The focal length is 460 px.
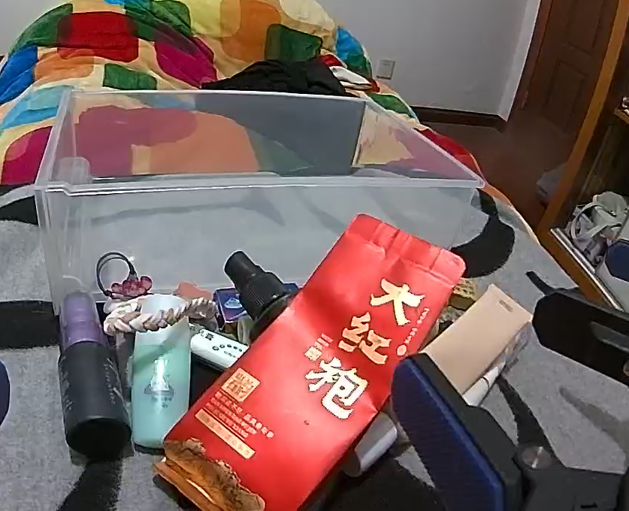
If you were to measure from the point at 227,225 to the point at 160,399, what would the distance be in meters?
0.094

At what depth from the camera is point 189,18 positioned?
2.776 feet

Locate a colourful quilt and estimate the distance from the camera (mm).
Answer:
(194, 43), 853 mm

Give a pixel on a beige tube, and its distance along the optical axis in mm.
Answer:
(472, 336), 231 mm

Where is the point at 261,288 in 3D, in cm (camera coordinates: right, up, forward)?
(-2.5, -1.5, 21.5)

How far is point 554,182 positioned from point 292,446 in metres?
1.985

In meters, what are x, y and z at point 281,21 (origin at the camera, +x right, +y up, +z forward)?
(-0.052, 0.512, 0.925)

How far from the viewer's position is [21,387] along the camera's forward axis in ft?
0.562

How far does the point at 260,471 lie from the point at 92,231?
134 millimetres

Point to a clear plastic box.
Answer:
[419, 182]

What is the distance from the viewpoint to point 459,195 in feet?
0.933

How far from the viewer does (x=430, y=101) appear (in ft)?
7.663

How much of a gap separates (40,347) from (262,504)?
0.135m

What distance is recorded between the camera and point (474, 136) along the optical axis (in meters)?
2.370

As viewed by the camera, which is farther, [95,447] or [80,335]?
[80,335]

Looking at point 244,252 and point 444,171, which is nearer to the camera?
point 244,252

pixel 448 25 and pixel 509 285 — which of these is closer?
pixel 509 285

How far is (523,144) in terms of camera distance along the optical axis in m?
2.360

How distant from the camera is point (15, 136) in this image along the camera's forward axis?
0.487m

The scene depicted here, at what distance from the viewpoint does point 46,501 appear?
134 millimetres

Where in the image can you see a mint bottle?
[160, 381]

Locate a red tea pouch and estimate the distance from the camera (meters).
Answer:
[314,373], 0.167 meters

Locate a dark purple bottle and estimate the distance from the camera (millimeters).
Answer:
(90, 381), 161 millimeters
